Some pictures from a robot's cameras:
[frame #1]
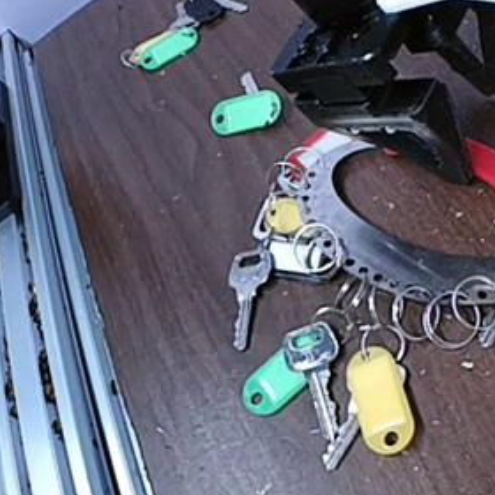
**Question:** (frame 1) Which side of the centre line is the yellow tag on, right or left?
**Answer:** right

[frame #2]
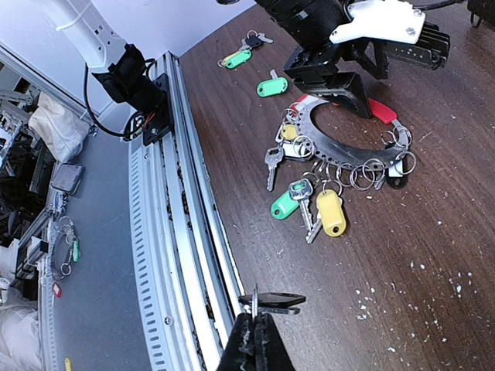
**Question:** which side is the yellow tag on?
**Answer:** right

